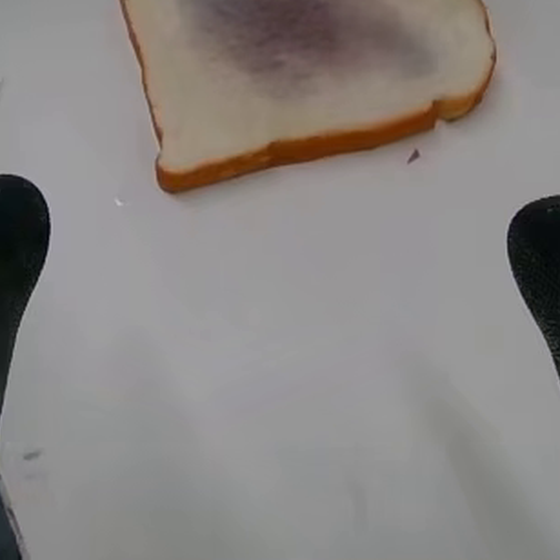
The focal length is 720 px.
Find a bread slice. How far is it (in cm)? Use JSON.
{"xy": [282, 57], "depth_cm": 26.0}
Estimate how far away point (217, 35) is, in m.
0.27
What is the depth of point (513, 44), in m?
0.28
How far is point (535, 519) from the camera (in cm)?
19.1
